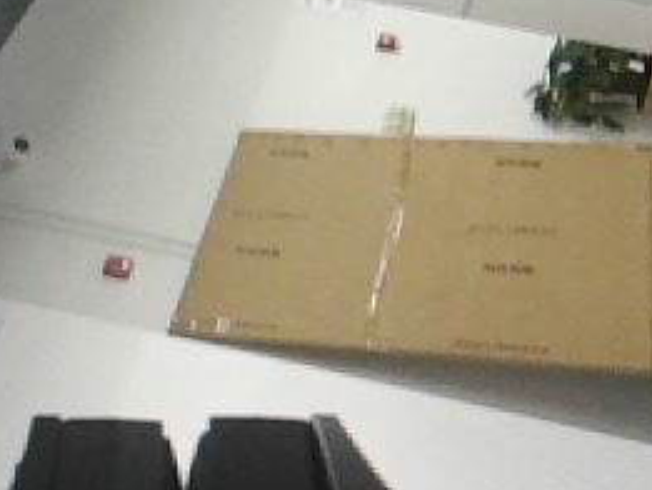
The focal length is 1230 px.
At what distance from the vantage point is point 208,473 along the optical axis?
0.105 meters

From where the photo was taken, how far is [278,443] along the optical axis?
10.9 cm

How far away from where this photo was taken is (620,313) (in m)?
4.035

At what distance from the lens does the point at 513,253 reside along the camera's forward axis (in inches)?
164.99
